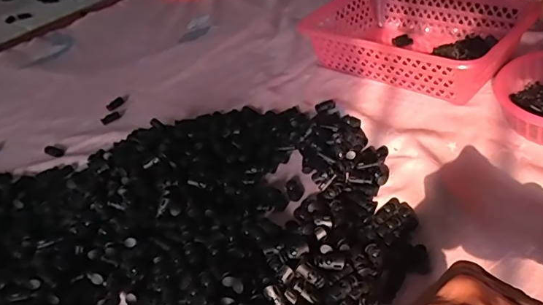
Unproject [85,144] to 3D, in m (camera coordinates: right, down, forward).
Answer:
(-0.251, -0.009, 0.669)

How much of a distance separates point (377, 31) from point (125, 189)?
1.601 feet

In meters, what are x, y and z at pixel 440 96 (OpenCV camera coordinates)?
(0.222, -0.074, 0.563)

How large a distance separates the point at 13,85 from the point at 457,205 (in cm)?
77.3

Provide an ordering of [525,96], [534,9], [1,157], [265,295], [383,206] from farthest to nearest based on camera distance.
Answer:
[1,157] → [534,9] → [525,96] → [383,206] → [265,295]

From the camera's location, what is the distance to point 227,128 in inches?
22.46

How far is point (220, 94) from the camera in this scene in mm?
693

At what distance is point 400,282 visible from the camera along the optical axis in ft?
1.23

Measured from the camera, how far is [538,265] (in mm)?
353

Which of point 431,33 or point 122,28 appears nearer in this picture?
point 431,33

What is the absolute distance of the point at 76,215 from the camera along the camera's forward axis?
0.49 m

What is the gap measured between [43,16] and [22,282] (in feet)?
2.75

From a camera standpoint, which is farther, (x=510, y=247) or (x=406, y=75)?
(x=406, y=75)

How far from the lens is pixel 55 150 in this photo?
66.9 cm

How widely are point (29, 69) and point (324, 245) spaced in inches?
28.16

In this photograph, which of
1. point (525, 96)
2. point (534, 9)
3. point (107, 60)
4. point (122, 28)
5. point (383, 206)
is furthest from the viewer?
point (122, 28)

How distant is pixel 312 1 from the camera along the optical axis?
92.2cm

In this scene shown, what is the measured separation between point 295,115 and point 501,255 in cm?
32.7

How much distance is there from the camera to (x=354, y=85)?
2.106 feet

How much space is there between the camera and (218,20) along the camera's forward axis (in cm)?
93.1

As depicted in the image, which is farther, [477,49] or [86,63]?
[86,63]

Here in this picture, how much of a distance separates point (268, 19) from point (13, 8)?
677 millimetres

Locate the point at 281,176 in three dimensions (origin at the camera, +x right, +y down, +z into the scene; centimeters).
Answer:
(1.3, 2.9, 52.4)
